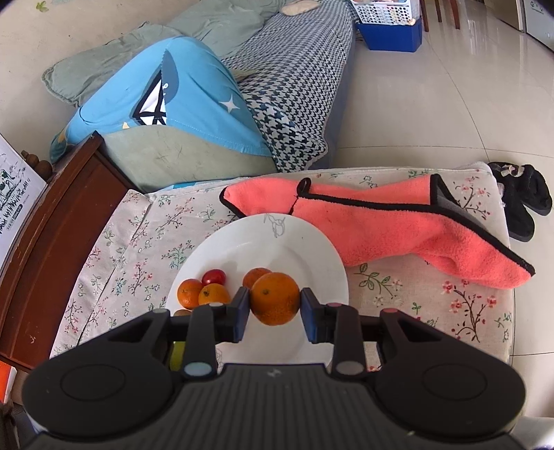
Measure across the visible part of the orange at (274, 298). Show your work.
Actual size ~ 2.8 cm
Edge pixels: (274, 272), (274, 325)
Apparent size = 325 - 272 = 53 px
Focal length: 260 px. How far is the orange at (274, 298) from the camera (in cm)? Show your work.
Depth = focal length * actual size / apparent size = 260 * 2.8 / 53 = 13.7 cm
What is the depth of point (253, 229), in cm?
28.1
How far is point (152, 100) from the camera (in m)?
0.297
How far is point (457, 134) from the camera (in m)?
0.641
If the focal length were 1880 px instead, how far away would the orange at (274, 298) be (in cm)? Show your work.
Depth = focal length * actual size / apparent size = 1880 * 2.8 / 53 = 99.3 cm
